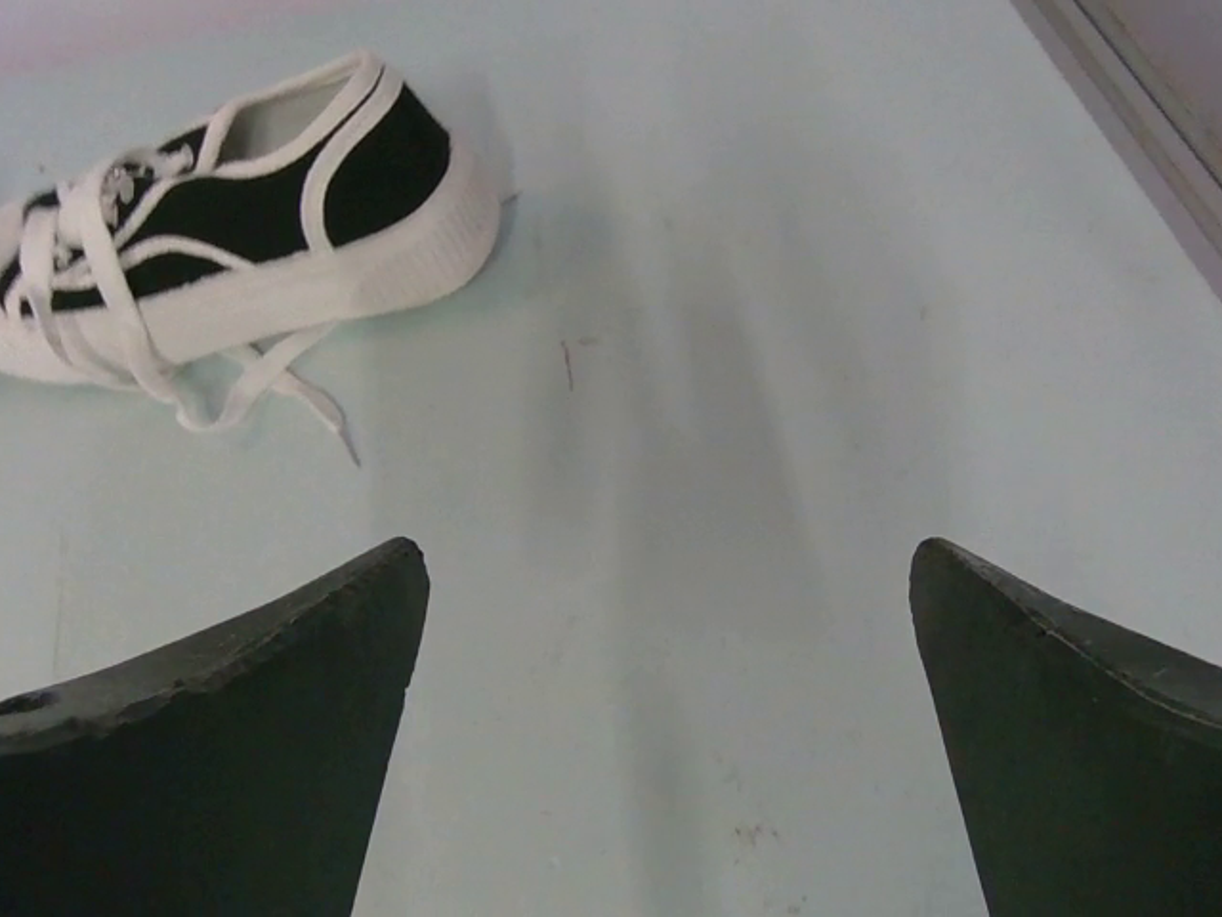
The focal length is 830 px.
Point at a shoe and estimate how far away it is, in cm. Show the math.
Location: (298, 220)
Opposite edges: (40, 381), (488, 180)
Apparent size = sqrt((488 - 40)^2 + (381 - 180)^2) = 491 px
Real size ≈ 19.9 cm
Depth = focal length * real size / apparent size = 830 * 19.9 / 491 = 33.6 cm
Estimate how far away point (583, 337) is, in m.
0.328
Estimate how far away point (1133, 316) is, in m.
0.301
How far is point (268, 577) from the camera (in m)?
0.290
